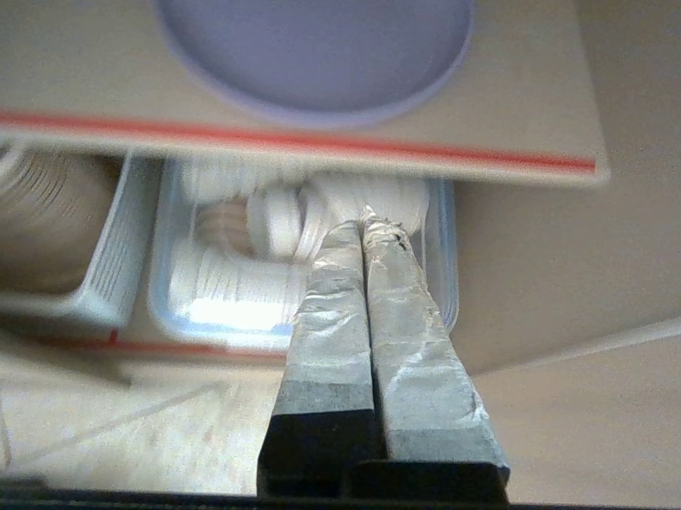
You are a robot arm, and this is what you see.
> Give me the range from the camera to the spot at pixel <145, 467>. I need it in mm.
626
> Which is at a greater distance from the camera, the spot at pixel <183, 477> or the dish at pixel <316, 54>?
spot at pixel <183, 477>
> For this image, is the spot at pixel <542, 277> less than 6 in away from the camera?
No.
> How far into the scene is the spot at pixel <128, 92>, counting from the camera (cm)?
26.4
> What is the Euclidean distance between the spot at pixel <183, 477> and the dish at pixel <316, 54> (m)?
0.593
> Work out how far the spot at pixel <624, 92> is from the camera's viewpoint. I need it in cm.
27.4
